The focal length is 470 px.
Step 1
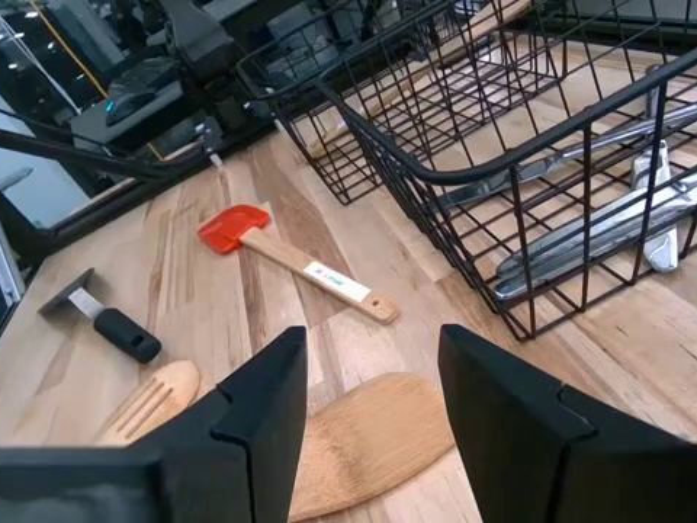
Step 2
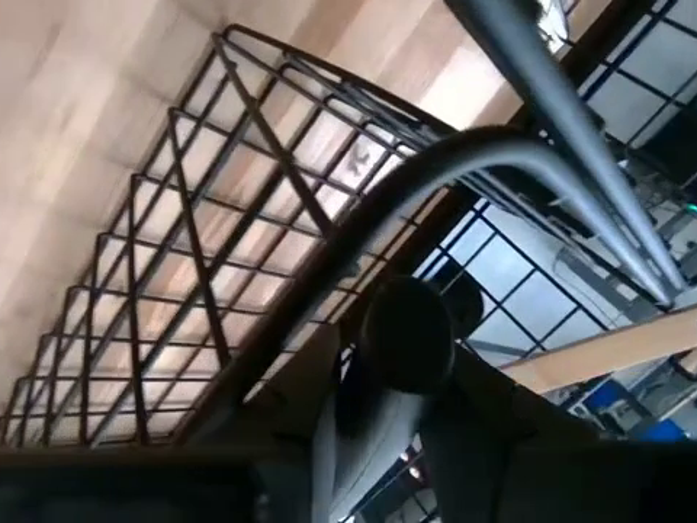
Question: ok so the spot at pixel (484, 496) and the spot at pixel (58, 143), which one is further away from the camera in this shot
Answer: the spot at pixel (58, 143)

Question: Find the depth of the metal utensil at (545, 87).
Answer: roughly 2.2 inches

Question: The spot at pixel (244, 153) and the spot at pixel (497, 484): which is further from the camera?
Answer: the spot at pixel (244, 153)

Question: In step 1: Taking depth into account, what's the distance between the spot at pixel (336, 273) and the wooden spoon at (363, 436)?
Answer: roughly 5.4 inches

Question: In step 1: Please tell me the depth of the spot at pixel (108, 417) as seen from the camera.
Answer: roughly 13.6 inches

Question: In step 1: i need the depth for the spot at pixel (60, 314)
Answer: roughly 21.0 inches

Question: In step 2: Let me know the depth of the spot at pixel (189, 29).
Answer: roughly 5.7 inches

